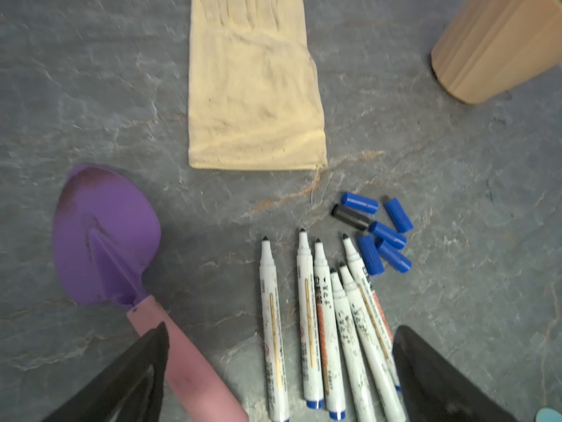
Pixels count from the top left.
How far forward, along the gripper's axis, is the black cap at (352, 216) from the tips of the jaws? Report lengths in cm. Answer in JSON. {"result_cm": 13.5}
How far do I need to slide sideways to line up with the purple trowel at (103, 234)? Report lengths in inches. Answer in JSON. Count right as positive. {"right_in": -4.3}
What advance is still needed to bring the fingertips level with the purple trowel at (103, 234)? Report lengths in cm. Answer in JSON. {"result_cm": 7.0}
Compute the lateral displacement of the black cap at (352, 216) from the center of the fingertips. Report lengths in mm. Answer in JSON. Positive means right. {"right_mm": 76}
